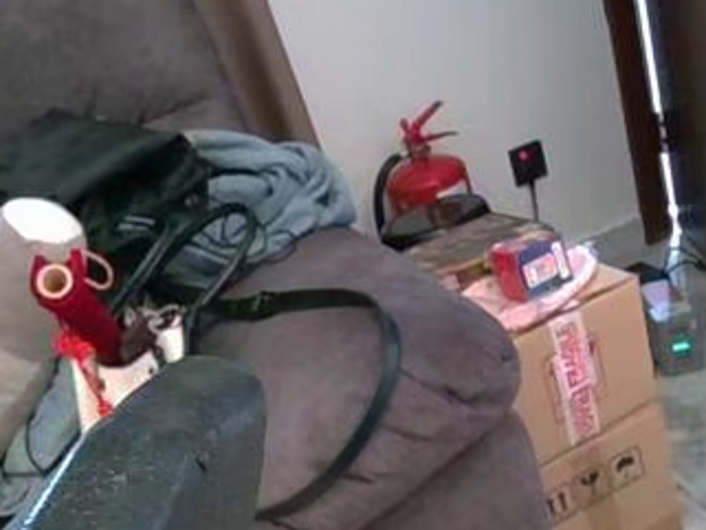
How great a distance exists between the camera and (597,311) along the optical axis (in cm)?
105.6

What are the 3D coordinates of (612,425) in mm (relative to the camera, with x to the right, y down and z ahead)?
(333, 207, 1100)

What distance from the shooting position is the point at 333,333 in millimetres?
815

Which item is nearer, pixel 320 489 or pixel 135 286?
pixel 320 489

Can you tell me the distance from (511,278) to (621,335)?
6.25 inches

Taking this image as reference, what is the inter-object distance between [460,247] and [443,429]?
0.527m

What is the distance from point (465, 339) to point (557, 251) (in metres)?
0.341

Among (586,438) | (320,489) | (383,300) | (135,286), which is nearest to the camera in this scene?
(320,489)

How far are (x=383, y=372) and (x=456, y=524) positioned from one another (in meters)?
0.179

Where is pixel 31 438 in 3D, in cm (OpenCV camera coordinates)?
(-32.7, 18.0, 93.4)

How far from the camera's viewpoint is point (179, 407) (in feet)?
0.273

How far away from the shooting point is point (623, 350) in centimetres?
108.5

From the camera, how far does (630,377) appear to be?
3.592 ft

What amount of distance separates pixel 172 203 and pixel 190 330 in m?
0.191

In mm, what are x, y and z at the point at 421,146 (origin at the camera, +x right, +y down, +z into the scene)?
(132, -224, 1718)

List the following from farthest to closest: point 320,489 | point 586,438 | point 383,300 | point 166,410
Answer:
point 586,438 → point 383,300 → point 320,489 → point 166,410

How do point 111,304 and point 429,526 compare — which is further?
point 111,304

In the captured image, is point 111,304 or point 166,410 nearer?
point 166,410

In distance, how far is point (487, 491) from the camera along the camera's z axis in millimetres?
808

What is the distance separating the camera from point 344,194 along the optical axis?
112.7 cm

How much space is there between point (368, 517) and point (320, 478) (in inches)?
2.41

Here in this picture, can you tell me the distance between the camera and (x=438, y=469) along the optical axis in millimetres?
759

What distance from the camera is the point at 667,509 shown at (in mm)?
1157
